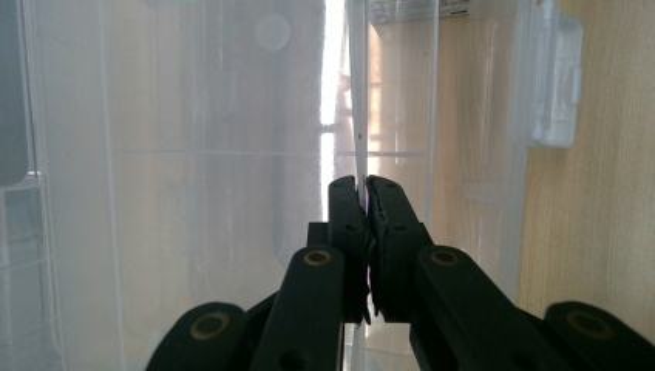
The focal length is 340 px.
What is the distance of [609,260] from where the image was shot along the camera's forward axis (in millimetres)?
229

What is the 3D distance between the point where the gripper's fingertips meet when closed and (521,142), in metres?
0.098

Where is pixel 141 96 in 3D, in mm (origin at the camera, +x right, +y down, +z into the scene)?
(-168, -79, 298)

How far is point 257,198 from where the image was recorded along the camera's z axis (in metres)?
0.288

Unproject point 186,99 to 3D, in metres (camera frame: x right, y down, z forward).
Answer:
(-0.122, -0.073, 0.287)

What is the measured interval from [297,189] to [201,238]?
99 millimetres

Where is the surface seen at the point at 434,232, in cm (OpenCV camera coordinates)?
(8.4, 3.8, 26.6)

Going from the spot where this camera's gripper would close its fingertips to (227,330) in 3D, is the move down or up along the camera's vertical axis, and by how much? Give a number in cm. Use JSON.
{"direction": "down", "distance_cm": 1.7}

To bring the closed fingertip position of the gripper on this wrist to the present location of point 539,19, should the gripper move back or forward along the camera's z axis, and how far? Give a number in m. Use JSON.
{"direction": "forward", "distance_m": 0.037}

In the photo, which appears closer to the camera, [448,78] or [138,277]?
[448,78]

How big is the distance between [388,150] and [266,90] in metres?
0.111

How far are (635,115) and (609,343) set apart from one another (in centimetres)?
23.9

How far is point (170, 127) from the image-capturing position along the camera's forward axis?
29.4cm

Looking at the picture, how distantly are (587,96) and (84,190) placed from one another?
0.422m

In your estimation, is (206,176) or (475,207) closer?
(475,207)

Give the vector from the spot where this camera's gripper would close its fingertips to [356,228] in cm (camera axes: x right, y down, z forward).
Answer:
(-0.2, 0.4, -2.7)

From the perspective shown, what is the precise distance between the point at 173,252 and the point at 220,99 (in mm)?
145

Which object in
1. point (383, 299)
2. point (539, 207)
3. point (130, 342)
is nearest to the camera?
point (383, 299)

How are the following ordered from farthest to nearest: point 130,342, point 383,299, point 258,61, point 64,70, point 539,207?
1. point 130,342
2. point 64,70
3. point 258,61
4. point 539,207
5. point 383,299

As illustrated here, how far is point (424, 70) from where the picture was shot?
25.7 cm

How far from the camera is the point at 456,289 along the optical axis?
63 millimetres

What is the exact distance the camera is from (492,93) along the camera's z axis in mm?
244

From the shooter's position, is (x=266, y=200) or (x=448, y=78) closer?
(x=448, y=78)

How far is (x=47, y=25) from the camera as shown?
0.969 ft

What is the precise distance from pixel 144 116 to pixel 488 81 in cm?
28.8

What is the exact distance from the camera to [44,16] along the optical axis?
0.965 feet

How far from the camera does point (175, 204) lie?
300 mm
